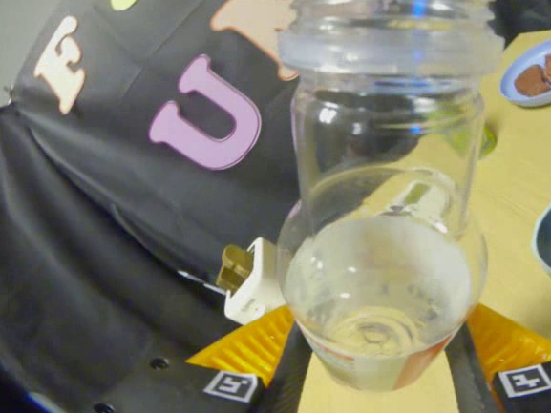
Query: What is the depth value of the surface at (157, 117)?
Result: Looks like 0.792m.
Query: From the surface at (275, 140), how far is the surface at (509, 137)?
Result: Straight line: 0.539m.
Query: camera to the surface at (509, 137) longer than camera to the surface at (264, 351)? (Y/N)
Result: Y.
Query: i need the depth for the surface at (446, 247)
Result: Looks like 0.073m.
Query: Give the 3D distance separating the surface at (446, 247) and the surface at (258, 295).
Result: They're about 0.421m apart.
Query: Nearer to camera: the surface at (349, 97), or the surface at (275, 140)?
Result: That's the surface at (349, 97).
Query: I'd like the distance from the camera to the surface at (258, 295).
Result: Maybe 0.462m.
